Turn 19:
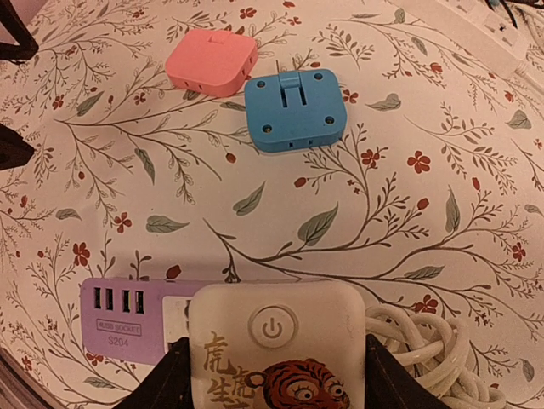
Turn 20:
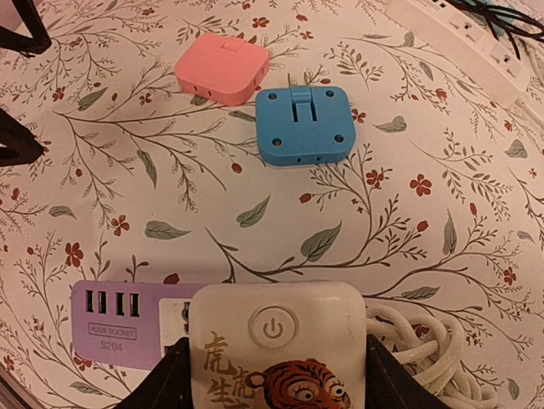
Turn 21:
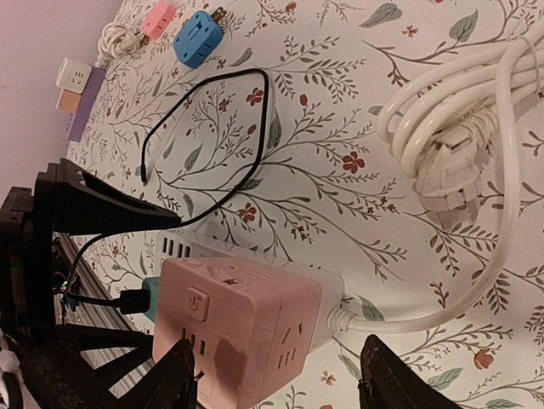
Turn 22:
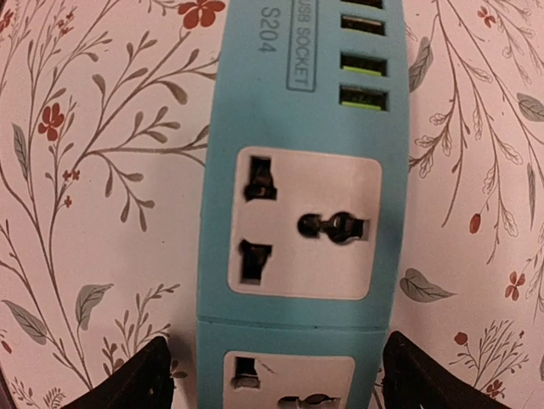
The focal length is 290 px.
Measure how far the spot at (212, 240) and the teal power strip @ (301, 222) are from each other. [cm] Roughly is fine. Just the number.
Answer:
2
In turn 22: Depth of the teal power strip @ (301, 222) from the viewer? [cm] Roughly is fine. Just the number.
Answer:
7
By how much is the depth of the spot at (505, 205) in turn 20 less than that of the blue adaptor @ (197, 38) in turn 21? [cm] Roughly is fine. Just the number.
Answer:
8
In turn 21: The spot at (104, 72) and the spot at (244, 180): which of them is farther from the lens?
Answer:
spot at (104, 72)
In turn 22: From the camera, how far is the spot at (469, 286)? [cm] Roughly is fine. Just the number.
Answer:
10
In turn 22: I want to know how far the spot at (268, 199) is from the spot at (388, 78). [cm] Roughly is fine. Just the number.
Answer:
4
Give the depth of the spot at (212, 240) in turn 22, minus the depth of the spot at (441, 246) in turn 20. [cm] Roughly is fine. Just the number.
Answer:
-11
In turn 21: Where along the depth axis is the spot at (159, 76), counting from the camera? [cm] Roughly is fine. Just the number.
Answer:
33
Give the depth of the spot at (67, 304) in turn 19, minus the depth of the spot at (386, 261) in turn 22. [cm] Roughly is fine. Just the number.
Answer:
11
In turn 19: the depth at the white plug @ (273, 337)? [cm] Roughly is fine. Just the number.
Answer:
8
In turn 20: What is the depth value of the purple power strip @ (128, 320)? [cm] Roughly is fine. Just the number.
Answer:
14
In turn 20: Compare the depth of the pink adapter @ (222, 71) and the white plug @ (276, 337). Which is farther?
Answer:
pink adapter
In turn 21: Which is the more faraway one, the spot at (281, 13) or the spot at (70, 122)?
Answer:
spot at (70, 122)
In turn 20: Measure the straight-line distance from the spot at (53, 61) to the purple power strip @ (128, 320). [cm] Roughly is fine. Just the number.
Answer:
29
